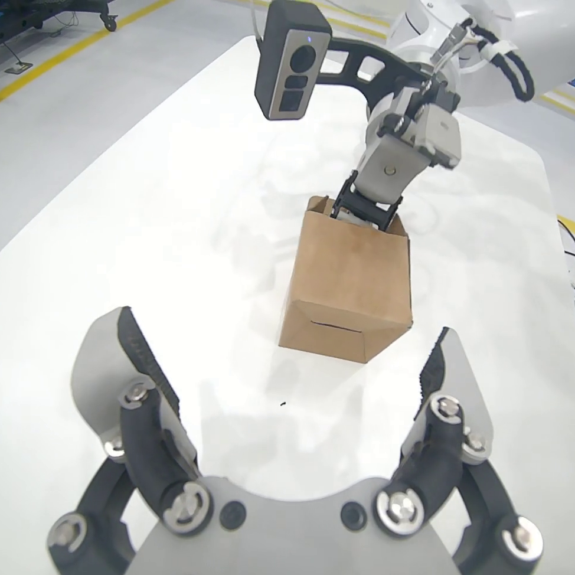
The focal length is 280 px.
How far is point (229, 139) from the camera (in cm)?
35.4
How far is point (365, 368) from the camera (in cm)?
24.9
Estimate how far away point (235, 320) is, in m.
0.248
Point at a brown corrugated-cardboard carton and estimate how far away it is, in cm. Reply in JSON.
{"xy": [349, 293], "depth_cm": 18.7}
